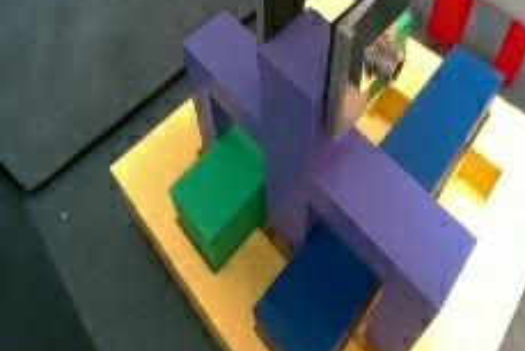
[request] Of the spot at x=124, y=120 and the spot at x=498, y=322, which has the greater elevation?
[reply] the spot at x=498, y=322
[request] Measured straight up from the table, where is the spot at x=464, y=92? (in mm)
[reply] 81mm
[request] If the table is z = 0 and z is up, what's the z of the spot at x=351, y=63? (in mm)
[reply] 169mm
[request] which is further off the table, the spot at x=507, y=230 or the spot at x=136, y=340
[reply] the spot at x=507, y=230
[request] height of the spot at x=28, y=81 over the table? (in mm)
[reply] 50mm
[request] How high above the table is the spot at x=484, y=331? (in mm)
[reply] 54mm
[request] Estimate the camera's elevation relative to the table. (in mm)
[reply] 246mm
